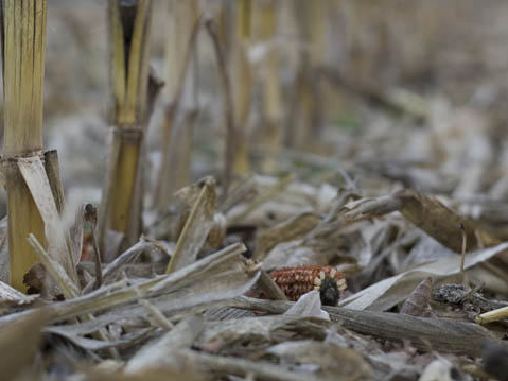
gripper opening for the curled dry leaf seen at x=195, y=223: 2.0cm
